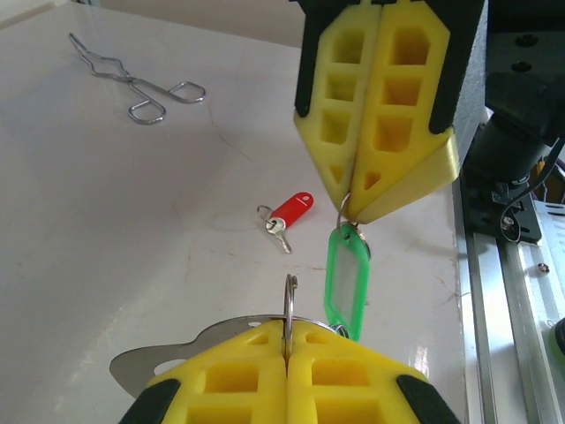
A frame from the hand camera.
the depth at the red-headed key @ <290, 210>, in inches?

12.7in

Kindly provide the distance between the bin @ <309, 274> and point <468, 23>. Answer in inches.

I can't spot any bin.

